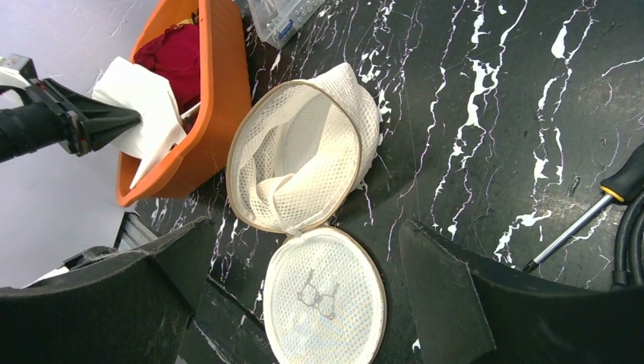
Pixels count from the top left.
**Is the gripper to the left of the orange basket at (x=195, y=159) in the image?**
No

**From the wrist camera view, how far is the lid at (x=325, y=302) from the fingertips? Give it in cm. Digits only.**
22.0

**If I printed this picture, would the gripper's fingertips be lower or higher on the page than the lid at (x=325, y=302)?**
Higher

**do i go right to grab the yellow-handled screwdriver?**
Yes

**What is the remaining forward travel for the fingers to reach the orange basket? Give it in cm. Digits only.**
23.6

